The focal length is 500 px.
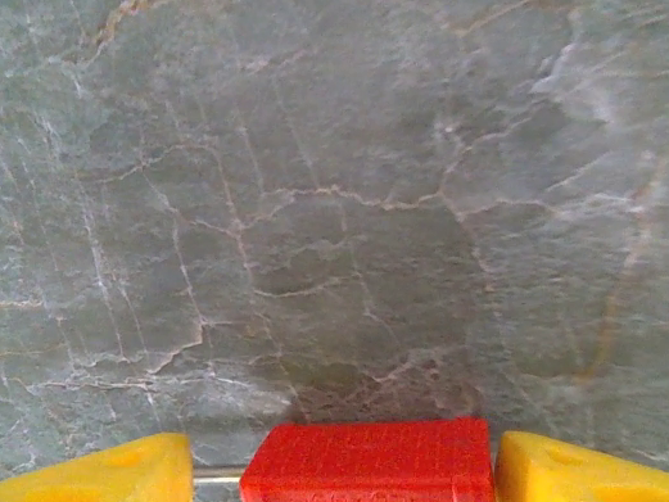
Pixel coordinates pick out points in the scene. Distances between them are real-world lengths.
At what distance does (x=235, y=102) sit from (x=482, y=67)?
0.146ft

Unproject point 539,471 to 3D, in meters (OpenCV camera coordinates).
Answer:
(0.031, 0.033, 0.073)

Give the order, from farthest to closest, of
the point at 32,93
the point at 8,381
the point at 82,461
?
the point at 8,381
the point at 32,93
the point at 82,461

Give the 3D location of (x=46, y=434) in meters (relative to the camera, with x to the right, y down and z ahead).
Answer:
(-0.074, 0.047, 0.128)

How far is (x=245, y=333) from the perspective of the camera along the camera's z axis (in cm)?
10.6

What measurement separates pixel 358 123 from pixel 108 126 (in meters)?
0.052

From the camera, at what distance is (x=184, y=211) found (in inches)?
4.06

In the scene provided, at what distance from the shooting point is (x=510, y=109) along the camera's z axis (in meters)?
0.084

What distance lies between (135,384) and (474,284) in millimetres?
81

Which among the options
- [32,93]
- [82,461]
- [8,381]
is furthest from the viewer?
[8,381]

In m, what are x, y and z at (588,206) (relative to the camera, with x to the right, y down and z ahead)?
(0.043, -0.008, 0.084)

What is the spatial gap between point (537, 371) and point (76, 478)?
0.259ft

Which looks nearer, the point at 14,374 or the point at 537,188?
the point at 537,188

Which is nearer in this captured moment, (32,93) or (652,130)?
(652,130)

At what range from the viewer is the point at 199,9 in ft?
0.306

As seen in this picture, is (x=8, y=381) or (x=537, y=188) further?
(x=8, y=381)

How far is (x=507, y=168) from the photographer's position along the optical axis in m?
0.086

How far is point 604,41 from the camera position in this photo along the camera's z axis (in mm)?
78

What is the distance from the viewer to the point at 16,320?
12.2cm

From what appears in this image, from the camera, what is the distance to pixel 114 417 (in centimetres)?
12.1

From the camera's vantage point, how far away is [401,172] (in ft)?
0.297

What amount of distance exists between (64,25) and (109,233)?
42 millimetres

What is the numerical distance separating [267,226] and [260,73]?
0.093 ft
